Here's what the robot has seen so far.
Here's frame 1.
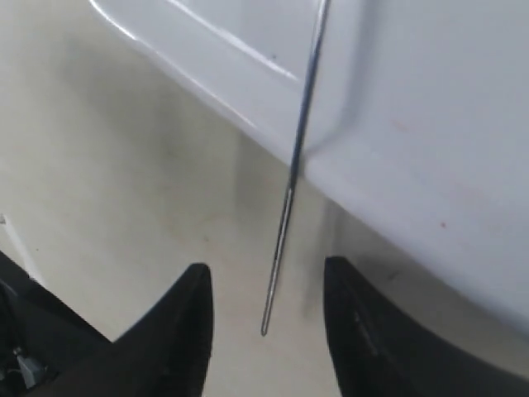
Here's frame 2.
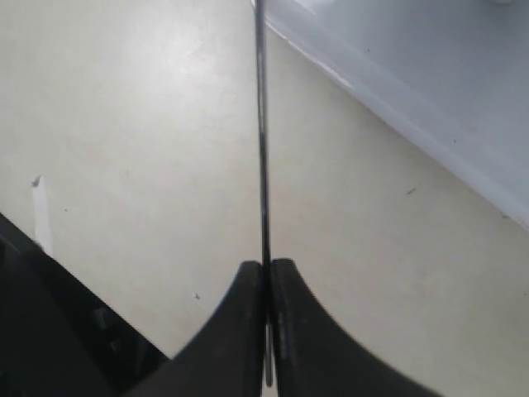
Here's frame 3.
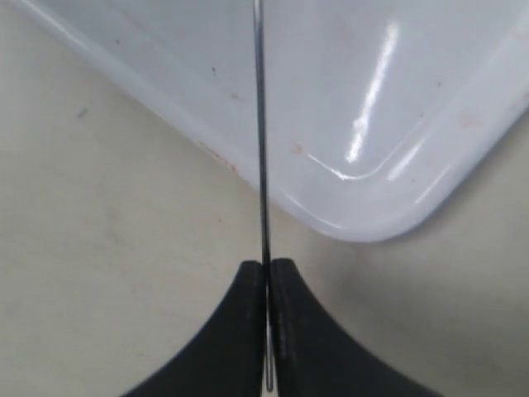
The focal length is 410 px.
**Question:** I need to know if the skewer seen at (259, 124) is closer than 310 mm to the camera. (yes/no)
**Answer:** yes

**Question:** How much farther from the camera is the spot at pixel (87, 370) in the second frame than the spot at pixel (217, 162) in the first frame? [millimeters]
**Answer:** 216 mm

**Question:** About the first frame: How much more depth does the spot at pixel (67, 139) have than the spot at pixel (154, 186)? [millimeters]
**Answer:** roughly 30 mm

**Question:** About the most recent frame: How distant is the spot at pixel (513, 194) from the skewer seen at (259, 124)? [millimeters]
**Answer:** roughly 91 mm

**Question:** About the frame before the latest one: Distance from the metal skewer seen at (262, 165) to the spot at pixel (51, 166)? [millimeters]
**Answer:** roughly 202 mm

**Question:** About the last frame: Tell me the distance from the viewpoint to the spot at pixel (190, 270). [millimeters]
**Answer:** roughly 153 mm

